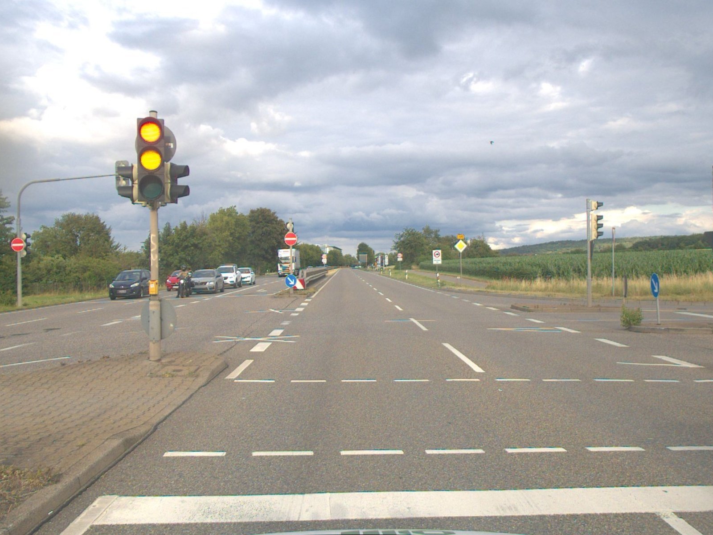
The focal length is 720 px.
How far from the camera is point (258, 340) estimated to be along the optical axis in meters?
15.1

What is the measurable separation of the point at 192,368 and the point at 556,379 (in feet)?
16.5

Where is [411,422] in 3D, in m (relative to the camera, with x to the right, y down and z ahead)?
(0.54, 1.46, 7.08)

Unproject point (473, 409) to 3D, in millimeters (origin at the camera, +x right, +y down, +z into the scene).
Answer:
(1237, 1434, 7643)

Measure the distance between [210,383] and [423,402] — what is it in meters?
2.88

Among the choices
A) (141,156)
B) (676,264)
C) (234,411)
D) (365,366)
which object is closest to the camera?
(234,411)

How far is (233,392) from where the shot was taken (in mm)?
8777

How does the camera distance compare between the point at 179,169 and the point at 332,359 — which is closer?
the point at 179,169

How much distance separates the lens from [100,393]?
8456mm

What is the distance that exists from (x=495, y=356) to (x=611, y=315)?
12038 millimetres

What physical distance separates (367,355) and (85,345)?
6.10 metres

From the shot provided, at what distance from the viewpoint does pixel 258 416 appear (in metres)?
7.45

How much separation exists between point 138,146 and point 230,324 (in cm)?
917

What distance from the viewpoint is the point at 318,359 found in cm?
1203

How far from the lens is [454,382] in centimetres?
949

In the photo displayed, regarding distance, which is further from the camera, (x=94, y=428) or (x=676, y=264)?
(x=676, y=264)

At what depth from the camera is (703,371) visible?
35.6ft

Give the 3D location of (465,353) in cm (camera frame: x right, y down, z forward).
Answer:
(191, 145, 1264)

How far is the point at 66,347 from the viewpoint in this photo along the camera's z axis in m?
14.4

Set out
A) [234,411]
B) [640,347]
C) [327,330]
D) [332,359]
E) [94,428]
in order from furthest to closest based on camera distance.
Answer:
[327,330] → [640,347] → [332,359] → [234,411] → [94,428]

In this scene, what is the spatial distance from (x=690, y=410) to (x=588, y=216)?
18.8m

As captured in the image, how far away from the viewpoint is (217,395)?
8.58m

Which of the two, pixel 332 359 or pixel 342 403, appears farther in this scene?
pixel 332 359
